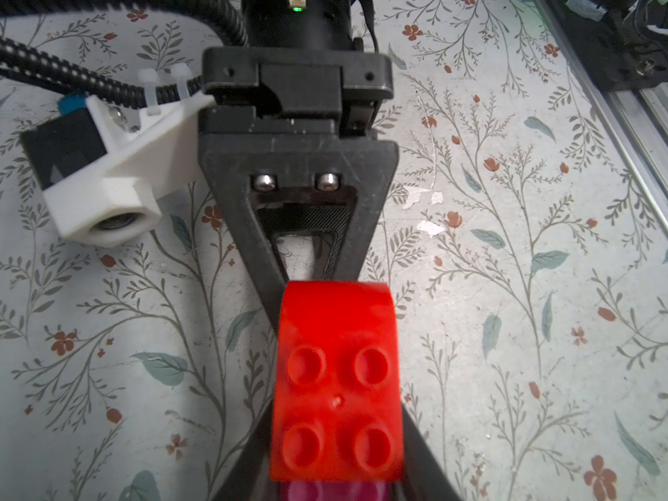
The curved red brick located at <335, 390> closer than 0.2 m to the lens? (Y/N)
Answer:
Y
Is the separation between the spot at <339, 28> and the camera under 0.2 m? (Y/N)
Answer:
Y
Does the spot at <408, 326> fall at a range of less than 0.09 m from the camera? (Y/N)
Answer:
N
In this picture, how far from the camera is the spot at <437, 474>? (Unit: m) Tell me briefly.
Answer:
Depth: 0.063 m.
Could you estimate how far the spot at <199, 239> is from the camera? (Unit: m) Tell me briefly.
Answer:
About 0.183 m from the camera.
Of the spot at <628, 410> and the spot at <642, 90>, which lies nearer to the camera? Answer in a sentence.
Answer:
The spot at <628, 410> is closest.
what is distance of the spot at <69, 397> to the camera
(Unit: m) Answer in a sentence.
Answer:
It's about 0.150 m away.
In the actual world, the curved red brick located at <335, 390> is how far from the spot at <199, 239>? (Unit: m) Tell me briefly.
Answer:
approx 0.150 m
